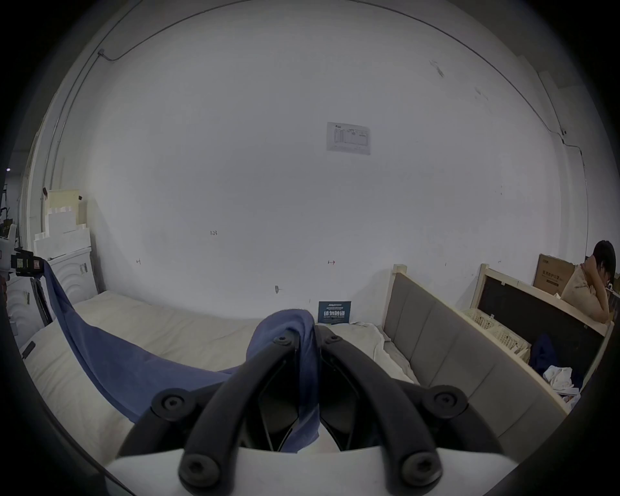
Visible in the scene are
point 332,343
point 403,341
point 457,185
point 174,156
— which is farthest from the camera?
point 457,185

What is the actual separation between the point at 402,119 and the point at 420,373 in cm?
121.4

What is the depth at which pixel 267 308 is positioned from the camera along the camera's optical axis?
0.946 m

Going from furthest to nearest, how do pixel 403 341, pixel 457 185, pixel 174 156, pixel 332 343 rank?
pixel 457 185 → pixel 174 156 → pixel 403 341 → pixel 332 343

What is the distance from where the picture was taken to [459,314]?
40.4 cm

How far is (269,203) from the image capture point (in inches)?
33.48

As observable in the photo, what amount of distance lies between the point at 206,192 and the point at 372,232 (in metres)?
0.878

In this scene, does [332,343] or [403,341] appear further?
[403,341]

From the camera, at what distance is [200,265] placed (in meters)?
0.889

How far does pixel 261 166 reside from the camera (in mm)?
815

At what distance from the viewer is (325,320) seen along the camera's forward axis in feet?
3.185

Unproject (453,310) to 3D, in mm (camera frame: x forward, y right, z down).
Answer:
(430, 437, 191)

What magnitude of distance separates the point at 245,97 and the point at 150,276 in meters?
1.222

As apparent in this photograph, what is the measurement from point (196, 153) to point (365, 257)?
106.6 cm

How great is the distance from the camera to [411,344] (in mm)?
581

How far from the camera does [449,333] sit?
39.9 centimetres

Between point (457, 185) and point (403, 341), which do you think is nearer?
point (403, 341)

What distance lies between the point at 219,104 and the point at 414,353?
4.936 feet

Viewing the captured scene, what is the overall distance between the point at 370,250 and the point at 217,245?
79.5cm

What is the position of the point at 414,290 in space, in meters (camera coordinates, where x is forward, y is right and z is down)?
(0.651, 0.418, 0.167)

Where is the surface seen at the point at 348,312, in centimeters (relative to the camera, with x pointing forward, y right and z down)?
(97.0, 21.1, 35.6)

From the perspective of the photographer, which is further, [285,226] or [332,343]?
[285,226]

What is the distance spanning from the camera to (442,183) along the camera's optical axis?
0.854m
